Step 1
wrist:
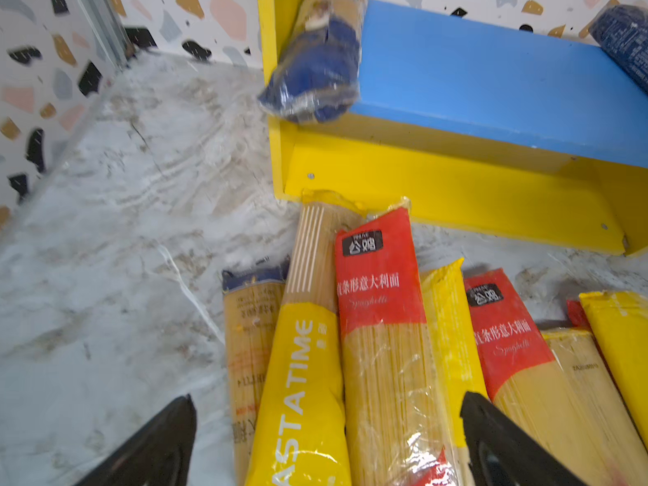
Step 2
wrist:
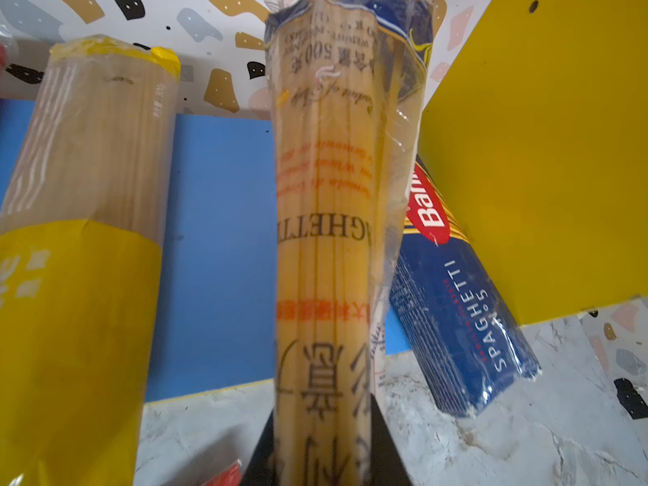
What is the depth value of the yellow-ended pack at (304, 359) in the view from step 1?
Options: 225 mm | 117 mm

225 mm

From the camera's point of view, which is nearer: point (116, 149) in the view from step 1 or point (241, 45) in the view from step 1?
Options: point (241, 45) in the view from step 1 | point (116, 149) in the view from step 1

point (116, 149) in the view from step 1

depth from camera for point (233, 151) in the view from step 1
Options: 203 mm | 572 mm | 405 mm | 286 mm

405 mm

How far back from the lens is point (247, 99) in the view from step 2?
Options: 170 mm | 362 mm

362 mm

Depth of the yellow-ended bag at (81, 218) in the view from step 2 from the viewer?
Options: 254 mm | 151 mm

151 mm

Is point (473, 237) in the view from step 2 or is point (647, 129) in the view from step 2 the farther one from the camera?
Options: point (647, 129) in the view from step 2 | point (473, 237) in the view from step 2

point (473, 237) in the view from step 2

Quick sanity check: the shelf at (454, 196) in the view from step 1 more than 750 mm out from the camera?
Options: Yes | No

No

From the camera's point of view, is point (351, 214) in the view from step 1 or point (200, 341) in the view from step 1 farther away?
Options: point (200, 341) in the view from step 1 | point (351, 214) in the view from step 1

point (351, 214) in the view from step 1

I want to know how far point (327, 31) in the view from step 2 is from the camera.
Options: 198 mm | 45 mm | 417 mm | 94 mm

94 mm

